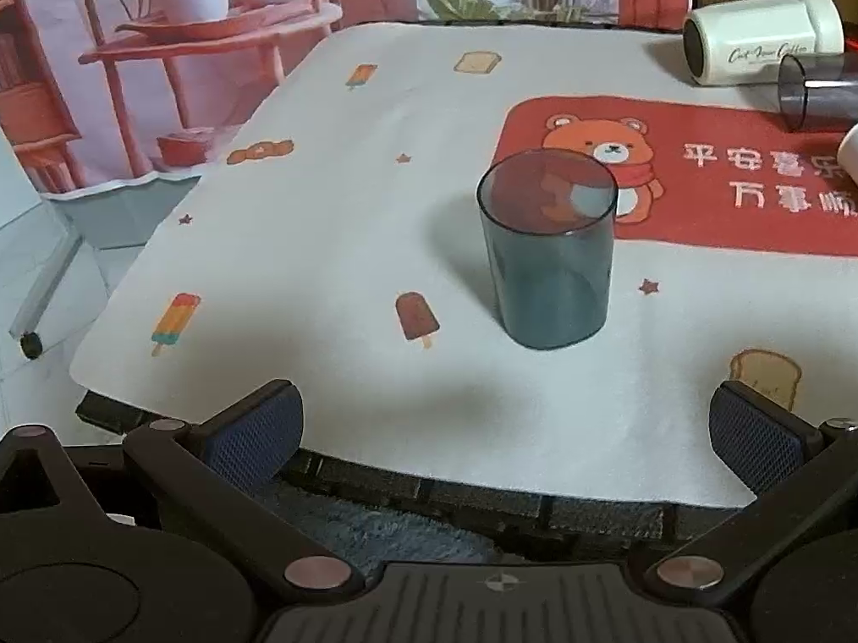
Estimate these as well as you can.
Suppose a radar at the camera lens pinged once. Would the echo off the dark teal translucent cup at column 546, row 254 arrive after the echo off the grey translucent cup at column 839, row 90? No.
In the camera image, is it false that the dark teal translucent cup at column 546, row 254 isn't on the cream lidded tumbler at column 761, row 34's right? No.
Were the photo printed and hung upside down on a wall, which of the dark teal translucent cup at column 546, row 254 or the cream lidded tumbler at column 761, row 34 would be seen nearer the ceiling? The dark teal translucent cup.
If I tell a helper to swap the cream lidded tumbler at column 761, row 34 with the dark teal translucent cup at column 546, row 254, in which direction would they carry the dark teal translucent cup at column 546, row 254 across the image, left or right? Right.
